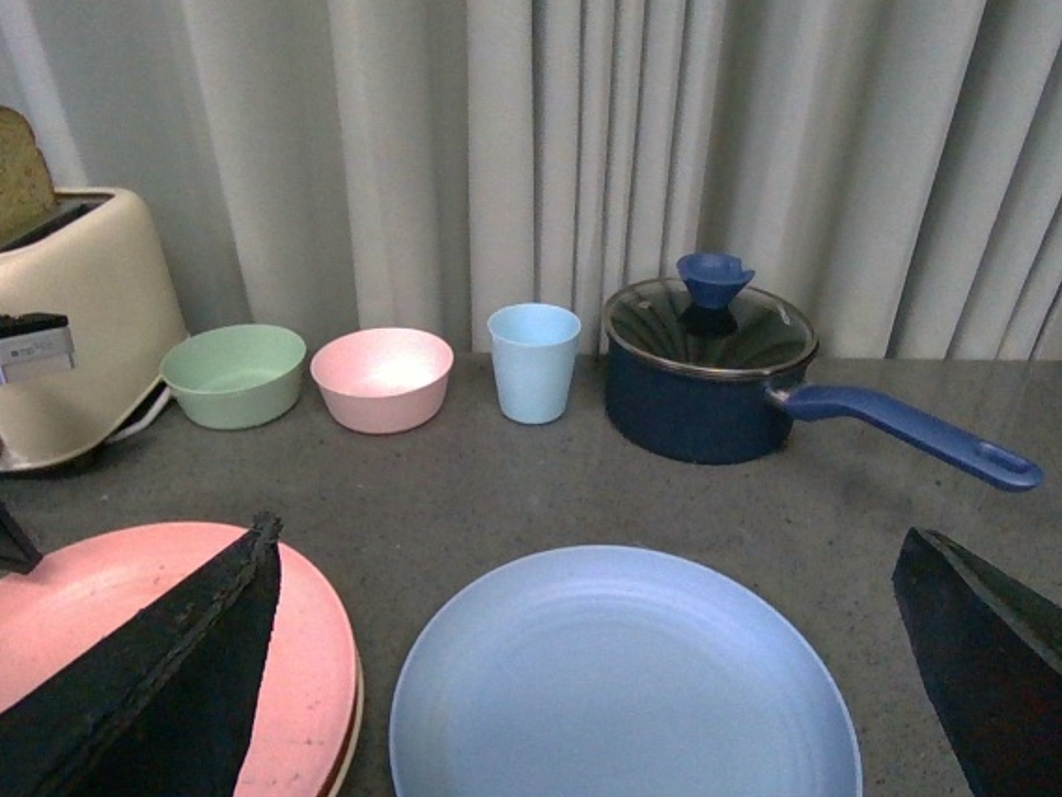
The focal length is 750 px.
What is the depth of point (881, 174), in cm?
63.6
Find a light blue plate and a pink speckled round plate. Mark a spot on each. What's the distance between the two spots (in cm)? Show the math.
Light blue plate: pixel (592, 682), depth ≈ 39.7 cm
Pink speckled round plate: pixel (38, 620), depth ≈ 40.5 cm
Offset in the image plane ≈ 30.5 cm
Depth offset = 40.5 − 39.7 = 0.8 cm
Straight-line distance = √(offset in the image plane² + depth offset²) = √(30.5² + 0.8²) = 30.5 cm
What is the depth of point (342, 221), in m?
0.683
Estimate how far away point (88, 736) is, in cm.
6.2
